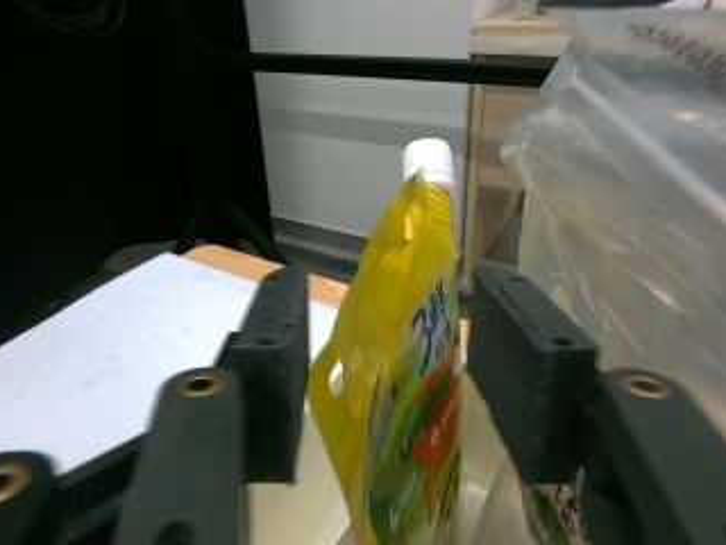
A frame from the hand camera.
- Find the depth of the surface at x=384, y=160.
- Approx. 1.49 m
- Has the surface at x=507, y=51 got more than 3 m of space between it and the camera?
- No
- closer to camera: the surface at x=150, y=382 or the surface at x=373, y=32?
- The surface at x=150, y=382
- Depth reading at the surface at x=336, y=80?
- Approx. 1.43 m
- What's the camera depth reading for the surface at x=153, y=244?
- Approx. 1.61 m
